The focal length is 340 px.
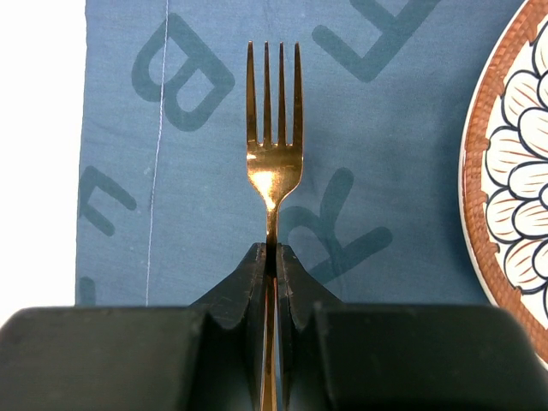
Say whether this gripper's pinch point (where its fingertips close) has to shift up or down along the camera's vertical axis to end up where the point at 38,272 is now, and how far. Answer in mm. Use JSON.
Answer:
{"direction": "down", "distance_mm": 24}

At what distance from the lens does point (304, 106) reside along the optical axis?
0.553 ft

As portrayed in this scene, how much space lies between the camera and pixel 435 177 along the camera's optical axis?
0.160 metres

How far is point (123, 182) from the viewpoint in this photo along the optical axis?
196mm

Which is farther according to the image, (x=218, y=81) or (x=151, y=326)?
(x=218, y=81)

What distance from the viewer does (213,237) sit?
188 mm

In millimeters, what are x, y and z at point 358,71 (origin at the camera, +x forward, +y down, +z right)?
(162, -64, 42)

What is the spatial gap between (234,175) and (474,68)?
12.5 cm

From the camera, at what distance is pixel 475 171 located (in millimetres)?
130

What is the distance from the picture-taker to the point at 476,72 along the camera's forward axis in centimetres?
15.1

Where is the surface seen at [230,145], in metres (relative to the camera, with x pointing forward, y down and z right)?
(0.180, -0.031, -0.021)

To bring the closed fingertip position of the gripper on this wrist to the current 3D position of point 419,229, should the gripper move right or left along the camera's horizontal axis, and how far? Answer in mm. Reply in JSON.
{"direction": "right", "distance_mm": 73}

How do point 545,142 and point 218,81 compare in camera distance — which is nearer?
point 545,142

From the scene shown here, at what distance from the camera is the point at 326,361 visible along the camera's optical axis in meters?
0.040

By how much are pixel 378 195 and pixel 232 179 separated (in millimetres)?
76

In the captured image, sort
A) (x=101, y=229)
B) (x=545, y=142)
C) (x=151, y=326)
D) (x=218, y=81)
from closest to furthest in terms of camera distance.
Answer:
(x=151, y=326) → (x=545, y=142) → (x=218, y=81) → (x=101, y=229)

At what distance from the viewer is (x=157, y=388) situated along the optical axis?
3.4 cm

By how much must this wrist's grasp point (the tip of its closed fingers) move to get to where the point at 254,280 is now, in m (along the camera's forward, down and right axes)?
(-0.046, 0.002, -0.005)

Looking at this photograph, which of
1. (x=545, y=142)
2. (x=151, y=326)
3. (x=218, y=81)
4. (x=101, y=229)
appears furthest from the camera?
(x=101, y=229)

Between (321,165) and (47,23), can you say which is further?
(47,23)

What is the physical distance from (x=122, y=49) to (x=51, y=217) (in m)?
0.112

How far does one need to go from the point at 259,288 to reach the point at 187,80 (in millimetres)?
127

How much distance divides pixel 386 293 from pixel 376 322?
0.151m

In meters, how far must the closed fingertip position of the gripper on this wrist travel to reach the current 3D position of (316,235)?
0.036

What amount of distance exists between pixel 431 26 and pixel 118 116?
0.551 ft

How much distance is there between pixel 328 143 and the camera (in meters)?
0.168

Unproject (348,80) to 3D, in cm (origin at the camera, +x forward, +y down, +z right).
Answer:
(16.3, -6.0, 3.8)
